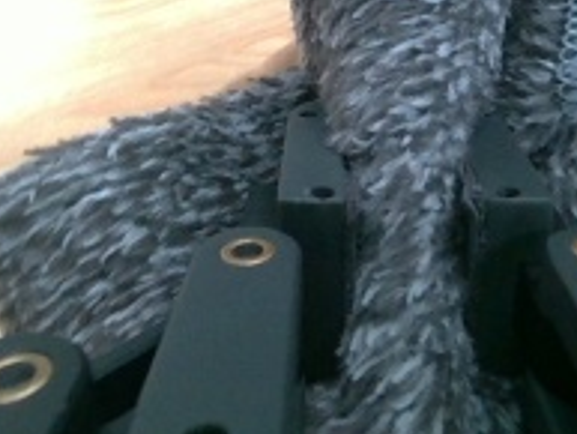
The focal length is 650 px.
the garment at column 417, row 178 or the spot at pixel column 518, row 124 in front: the garment at column 417, row 178
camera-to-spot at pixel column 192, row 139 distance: 11.1 cm
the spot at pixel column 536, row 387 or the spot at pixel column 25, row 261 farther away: the spot at pixel column 25, row 261
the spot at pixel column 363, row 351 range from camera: 8.3 cm
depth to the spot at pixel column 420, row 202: 8.7 cm
